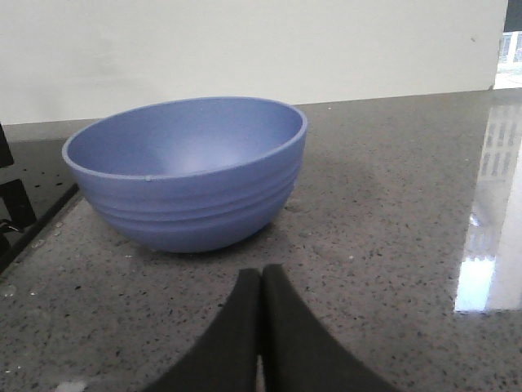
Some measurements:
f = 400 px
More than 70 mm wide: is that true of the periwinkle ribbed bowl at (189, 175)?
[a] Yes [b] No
a

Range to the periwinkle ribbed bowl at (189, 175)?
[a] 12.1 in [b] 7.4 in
b

